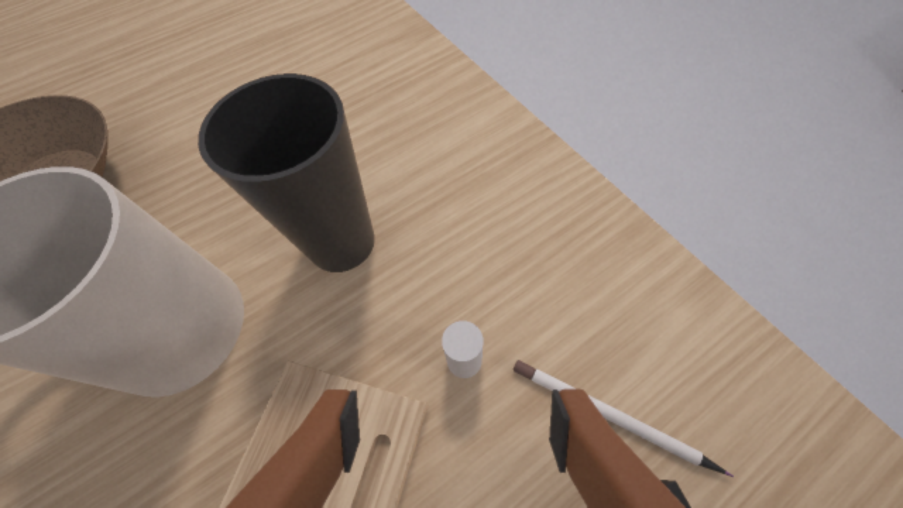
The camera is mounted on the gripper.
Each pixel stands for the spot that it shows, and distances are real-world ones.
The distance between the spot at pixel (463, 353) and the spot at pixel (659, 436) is 115 mm.
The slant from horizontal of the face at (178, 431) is 0 deg.
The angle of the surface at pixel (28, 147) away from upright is 44 deg.
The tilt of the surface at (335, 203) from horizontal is 85 deg.
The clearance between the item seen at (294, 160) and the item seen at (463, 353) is 83 mm.
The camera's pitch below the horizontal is 62 deg.
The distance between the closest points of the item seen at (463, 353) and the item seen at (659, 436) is 19 mm.
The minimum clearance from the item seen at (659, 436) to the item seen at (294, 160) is 121 mm.
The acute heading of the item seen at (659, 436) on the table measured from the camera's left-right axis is 28 deg.
